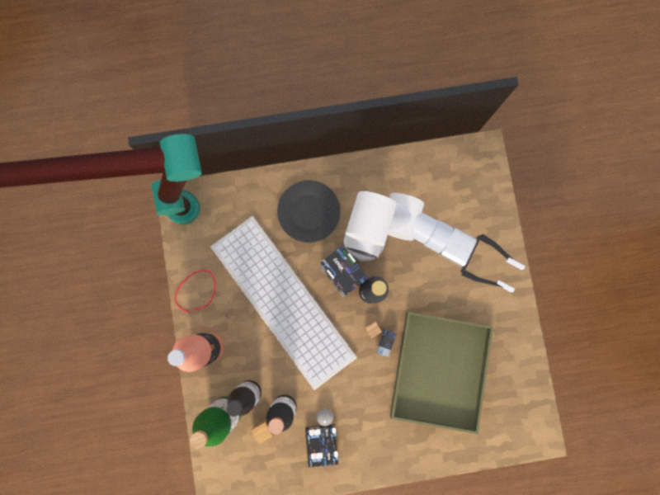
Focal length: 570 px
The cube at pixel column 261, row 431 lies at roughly 4 feet from the camera.
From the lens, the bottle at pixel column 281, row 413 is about 4 feet away.
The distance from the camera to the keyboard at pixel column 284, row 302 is 5 feet.
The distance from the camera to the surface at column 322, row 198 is 5 feet.
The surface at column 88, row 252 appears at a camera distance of 7 feet.
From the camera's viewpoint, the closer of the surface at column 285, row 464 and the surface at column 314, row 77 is the surface at column 285, row 464.
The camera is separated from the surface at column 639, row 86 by 7 feet.
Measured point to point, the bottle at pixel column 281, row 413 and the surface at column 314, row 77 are 4 feet apart.
